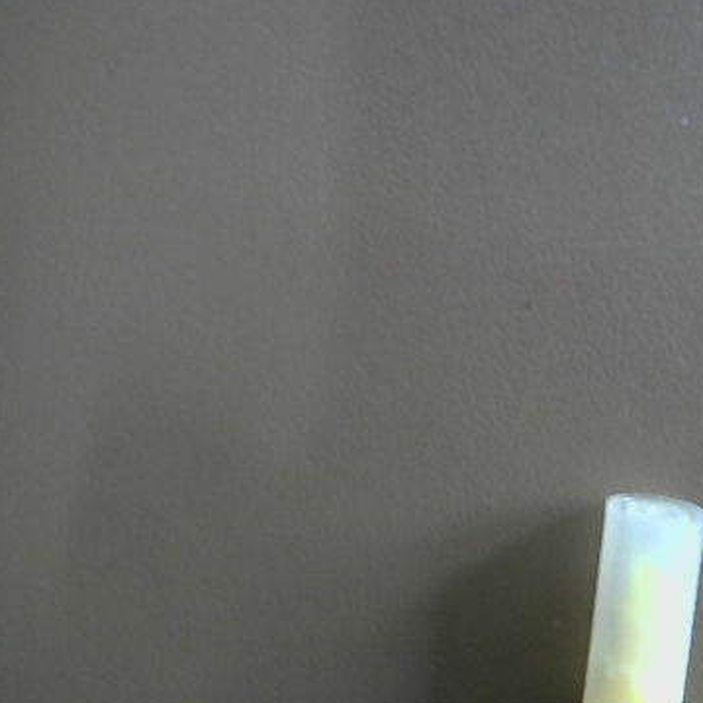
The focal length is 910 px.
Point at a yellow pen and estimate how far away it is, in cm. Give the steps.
Location: (641, 676)
Edge pixels: (590, 641), (689, 653)
Apparent span = sqrt((689 - 590)^2 + (653 - 641)^2) = 100 px
Actual span ≈ 1.6 cm
Distance from the camera = focal length * actual span / apparent span = 910 * 1.6 / 100 = 14.6 cm
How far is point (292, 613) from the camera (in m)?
0.150
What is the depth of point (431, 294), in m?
0.145
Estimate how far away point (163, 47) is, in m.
0.141
